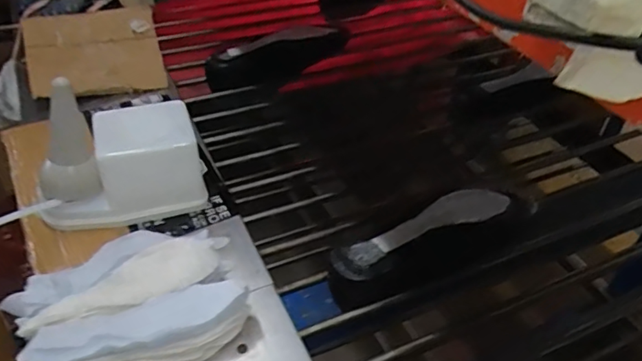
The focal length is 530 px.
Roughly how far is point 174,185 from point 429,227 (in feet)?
1.030

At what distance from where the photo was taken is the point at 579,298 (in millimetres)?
982

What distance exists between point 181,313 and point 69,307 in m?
0.114

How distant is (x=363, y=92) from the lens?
144.1cm

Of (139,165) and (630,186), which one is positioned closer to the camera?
(139,165)

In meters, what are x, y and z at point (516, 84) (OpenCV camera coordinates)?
(0.335, -0.165, 0.910)

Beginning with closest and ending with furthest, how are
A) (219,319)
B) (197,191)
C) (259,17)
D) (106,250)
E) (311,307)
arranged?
(219,319) < (106,250) < (197,191) < (311,307) < (259,17)

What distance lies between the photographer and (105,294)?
524mm

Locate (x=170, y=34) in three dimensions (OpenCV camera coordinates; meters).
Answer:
(-0.325, -0.316, 1.151)

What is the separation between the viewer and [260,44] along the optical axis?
1.004 meters

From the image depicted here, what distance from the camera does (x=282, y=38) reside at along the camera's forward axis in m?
1.019

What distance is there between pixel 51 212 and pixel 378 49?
74.3 centimetres

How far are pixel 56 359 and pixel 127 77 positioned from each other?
22.23 inches

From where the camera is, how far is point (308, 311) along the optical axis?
0.774 metres

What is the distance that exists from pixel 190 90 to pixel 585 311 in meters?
0.810

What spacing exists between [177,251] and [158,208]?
0.102m

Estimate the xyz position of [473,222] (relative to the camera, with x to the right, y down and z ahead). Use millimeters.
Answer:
(184, 51, 642)

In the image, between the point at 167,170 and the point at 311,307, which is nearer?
the point at 167,170

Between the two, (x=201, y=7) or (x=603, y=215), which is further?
(x=201, y=7)

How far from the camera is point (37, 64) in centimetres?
88.5

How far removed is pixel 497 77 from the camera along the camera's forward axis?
3.086ft

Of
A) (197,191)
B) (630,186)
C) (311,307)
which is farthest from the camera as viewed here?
(630,186)

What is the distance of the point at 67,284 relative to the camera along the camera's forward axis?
0.548 meters
